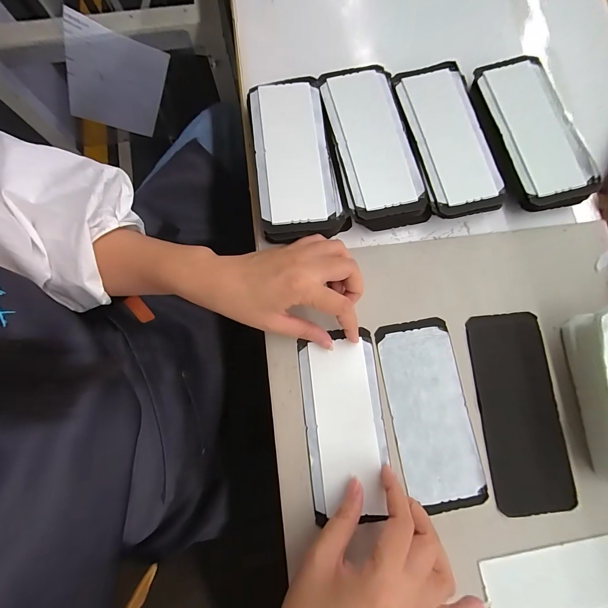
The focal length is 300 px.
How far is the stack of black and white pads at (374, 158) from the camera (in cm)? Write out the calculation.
Edge pixels: (357, 68), (396, 228)
Physical size ≈ 16.8 cm
Size in pixels = √((396 - 357)² + (228 - 68)²) = 165 px
Distance = focal length · physical size / size in pixels = 300 · 16.8 / 165 = 30.5 cm
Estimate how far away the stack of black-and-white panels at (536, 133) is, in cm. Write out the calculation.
Edge pixels: (494, 63), (566, 207)
Physical size ≈ 16.7 cm
Size in pixels = √((566 - 494)² + (207 - 63)²) = 161 px
Distance = focal length · physical size / size in pixels = 300 · 16.7 / 161 = 31.1 cm
